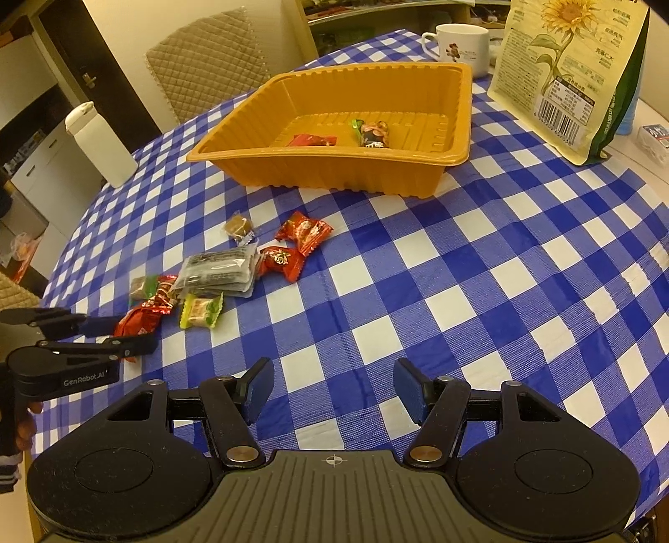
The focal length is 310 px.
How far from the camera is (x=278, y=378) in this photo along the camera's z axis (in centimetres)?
21.0

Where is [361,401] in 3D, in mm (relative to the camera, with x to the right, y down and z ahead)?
(17, 70, 186)

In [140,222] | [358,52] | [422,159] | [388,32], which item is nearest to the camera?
[422,159]

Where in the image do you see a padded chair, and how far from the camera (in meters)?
(209, 62), 0.892 meters

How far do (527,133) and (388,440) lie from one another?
1.155 feet

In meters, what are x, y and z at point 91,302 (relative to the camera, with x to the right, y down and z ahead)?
(-0.309, 0.017, 0.311)

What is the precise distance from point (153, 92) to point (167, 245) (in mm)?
1229

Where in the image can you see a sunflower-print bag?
[572,74]

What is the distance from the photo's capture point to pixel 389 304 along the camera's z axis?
8.59 inches

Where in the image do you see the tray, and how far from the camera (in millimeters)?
(335, 166), 253 millimeters

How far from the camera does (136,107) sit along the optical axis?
84.69 inches

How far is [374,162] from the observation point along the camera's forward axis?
229mm

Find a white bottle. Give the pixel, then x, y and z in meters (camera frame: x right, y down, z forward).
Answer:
(102,144), at (-0.417, -0.261, 0.403)

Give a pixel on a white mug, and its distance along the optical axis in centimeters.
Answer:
(459, 43), 32.1 centimeters

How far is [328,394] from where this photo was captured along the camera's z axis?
7.64 inches

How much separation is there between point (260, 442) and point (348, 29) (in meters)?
1.486

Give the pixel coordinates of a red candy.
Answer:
(311, 141)

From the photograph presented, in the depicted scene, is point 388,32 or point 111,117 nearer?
point 388,32

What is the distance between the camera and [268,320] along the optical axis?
236 millimetres

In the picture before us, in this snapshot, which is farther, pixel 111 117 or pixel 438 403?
pixel 111 117

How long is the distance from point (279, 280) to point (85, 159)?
301.0 cm

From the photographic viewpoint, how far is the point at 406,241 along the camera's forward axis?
0.241 metres

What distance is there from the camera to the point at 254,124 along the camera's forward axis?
1.136 ft
